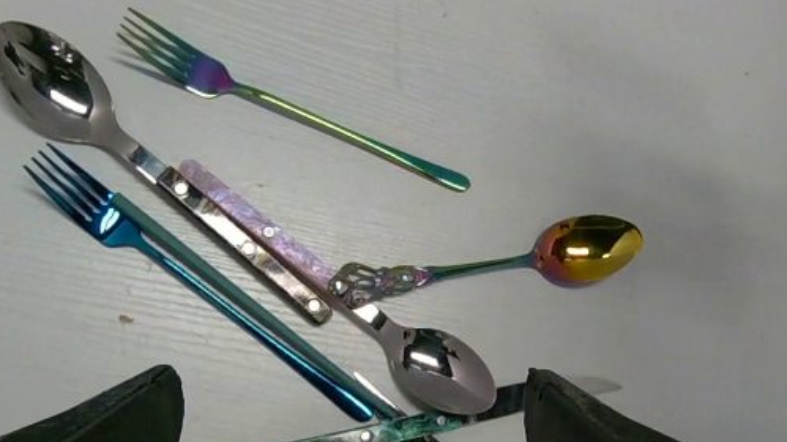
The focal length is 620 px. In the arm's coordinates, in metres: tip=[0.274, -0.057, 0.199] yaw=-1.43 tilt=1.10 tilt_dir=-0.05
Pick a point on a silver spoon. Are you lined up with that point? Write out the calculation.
Silver spoon: pixel (425, 365)
Spot straight below the gripper: (241, 405)
Gap right in the picture ≈ 0.094 m
Gap up in the picture ≈ 0.022 m
Picture right, in the arm's axes = (cos(yaw), sin(yaw)) = (cos(-1.43), sin(-1.43)) = (0.140, -0.990)
Picture up, in the arm's axes = (-sin(yaw), cos(yaw)) = (0.990, 0.140)
Move = gap right * picture right + gap up * picture up = 0.094 * (0.140, -0.990) + 0.022 * (0.990, 0.140) = (0.035, -0.090) m
Target = tip + move = (0.274, -0.057) + (0.035, -0.090) = (0.309, -0.147) m
Distance to move = sqrt(0.035^2 + (-0.090)^2) = 0.097 m
Lined up (within 0.02 m)? 0.097 >= 0.02, so no
